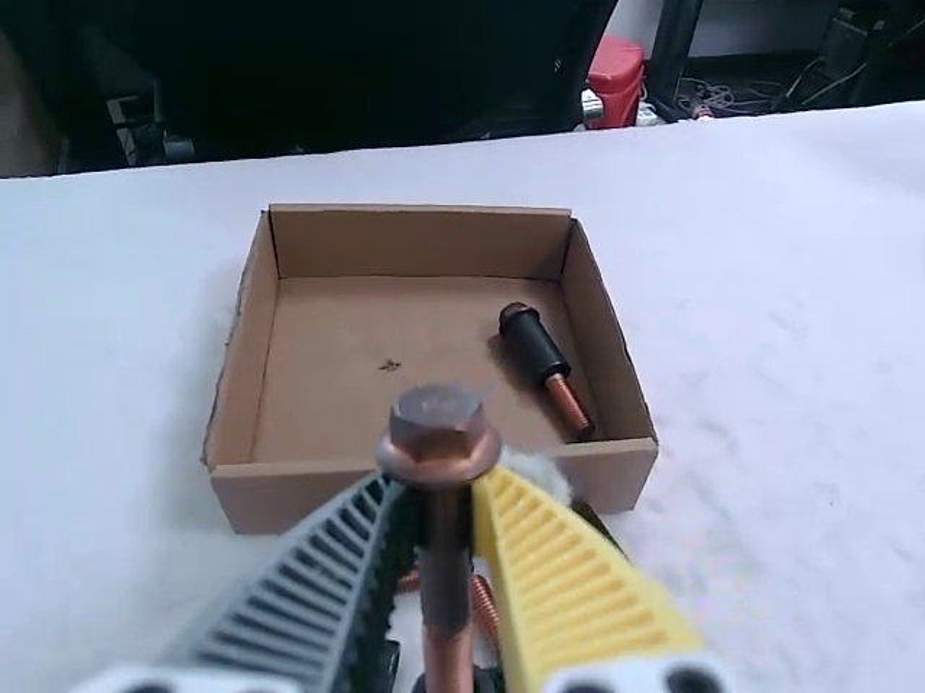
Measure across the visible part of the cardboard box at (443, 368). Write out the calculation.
True size ≈ 16.4 cm
Edges: (223, 368), (633, 368)
Size in the image = 633 - 223 = 410 px
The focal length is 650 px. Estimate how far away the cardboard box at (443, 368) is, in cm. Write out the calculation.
Depth = focal length × true size / size in the image = 650 × 16.4 / 410 = 26.0 cm
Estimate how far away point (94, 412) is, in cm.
28.7
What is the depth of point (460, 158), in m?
0.47
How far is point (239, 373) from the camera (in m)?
0.26
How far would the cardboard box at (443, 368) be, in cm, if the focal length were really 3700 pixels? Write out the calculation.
Depth = focal length × true size / size in the image = 3700 × 16.4 / 410 = 148.0 cm
